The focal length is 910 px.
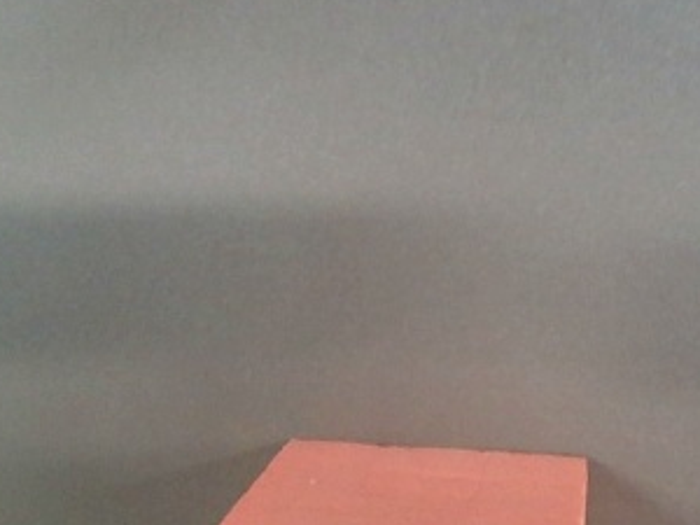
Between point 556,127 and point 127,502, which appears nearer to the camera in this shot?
point 556,127

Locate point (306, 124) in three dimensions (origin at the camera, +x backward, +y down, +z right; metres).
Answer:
(-0.179, -0.026, -0.008)

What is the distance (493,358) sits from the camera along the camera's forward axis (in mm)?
177

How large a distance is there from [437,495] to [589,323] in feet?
0.146

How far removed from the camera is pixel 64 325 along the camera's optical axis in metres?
0.200

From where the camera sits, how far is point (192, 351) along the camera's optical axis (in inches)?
7.63

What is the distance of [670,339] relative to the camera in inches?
6.62

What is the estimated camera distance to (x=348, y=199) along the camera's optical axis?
179mm

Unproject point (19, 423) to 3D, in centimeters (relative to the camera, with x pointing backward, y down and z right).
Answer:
(-20.7, 3.6, -7.3)

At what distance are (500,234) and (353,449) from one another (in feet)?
0.176

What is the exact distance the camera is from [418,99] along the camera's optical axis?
0.172m

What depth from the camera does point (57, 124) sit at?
0.192 metres

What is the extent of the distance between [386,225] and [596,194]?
4.1 cm

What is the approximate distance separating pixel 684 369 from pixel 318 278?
74 mm

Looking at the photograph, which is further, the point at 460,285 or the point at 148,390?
the point at 148,390

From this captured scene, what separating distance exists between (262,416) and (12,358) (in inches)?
2.25

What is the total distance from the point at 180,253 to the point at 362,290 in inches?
1.52

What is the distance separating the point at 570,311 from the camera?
0.564 feet

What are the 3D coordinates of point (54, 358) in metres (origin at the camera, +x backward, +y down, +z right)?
(-0.202, 0.021, -0.063)

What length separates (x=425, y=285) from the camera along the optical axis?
7.01 inches
